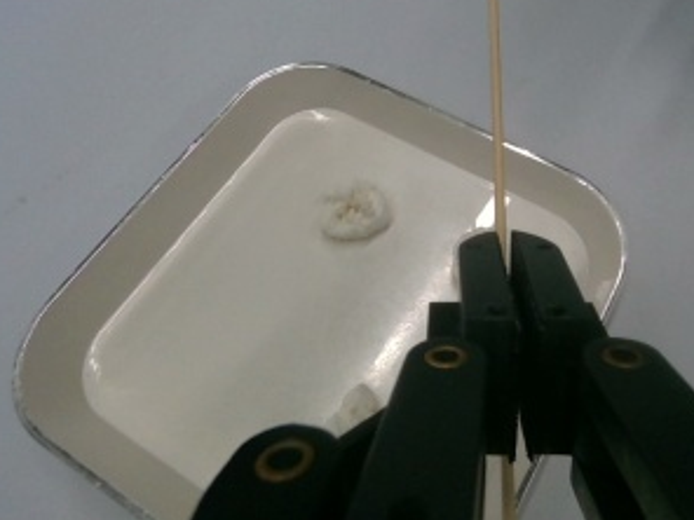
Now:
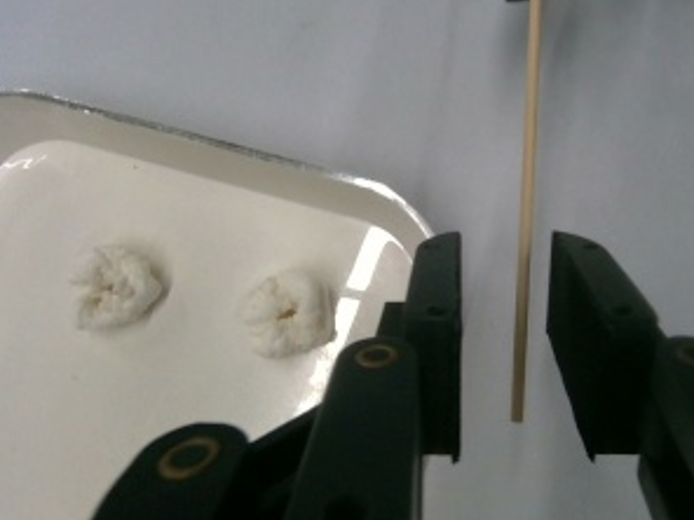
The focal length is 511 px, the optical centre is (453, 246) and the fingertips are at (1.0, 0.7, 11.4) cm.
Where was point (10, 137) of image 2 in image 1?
[305, 98]
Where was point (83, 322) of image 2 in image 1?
[329, 225]
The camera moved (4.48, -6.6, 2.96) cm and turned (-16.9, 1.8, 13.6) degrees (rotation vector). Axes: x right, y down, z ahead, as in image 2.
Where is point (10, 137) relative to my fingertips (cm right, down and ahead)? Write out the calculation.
Match in image 1: (305, 98)
Lens distortion: small
With the camera's turn undone = (305, 98) rotated by (16.9, -1.8, -13.6) degrees = (212, -38)
Disparity in x = 212 − 10 = 202 px
Pixels from centre = 212 − 453 = -241 px
Depth = (focal length × move right − pixels from centre × move ahead) ÷ disparity = (511 × 4.48 − (-241) × 2.96) ÷ 202 = (2289.28 − (-713.36)) ÷ 202 = 3002.64 ÷ 202 = 14.9 cm
Right of the camera ≈ -13.1 cm
Down from the camera ≈ -3.2 cm
Offset = (right, down, depth) − fingertips = (-13.1, -3.2, 14.9) − (1.0, 0.7, 11.4) = (-14.1, -3.9, 3.5) cm
Would closing now pinch that exact spot? no
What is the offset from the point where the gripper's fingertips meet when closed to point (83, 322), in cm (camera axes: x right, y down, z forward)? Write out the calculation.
Match in image 1: (329, 225)
Lens distortion: small
With the camera's turn undone = (329, 225) rotated by (16.9, -1.8, -13.6) degrees = (285, 103)
Disparity in y = 103 − 322 = -219 px
Pixels from centre = 103 − 246 = -143 px
Depth = (focal length × move down − pixels from centre × move ahead) ÷ disparity = (511 × (-6.6) − (-143) × 2.96) ÷ (-219) = (-3372.6 − (-423.28)) ÷ (-219) = -2949.32 ÷ (-219) = 13.5 cm
Right of the camera = (x − centre x) × depth ÷ focal length = (83 − 453) × 13.5 ÷ 511 = -9.8 cm
Down from the camera = (y − centre y) × depth ÷ focal length = (322 − 246) × 13.5 ÷ 511 = 2.0 cm
Offset = (right, down, depth) − fingertips = (-9.8, 2.0, 13.5) − (1.0, 0.7, 11.4) = (-10.8, 1.3, 2.1) cm
Would closing now pinch that exact spot? no
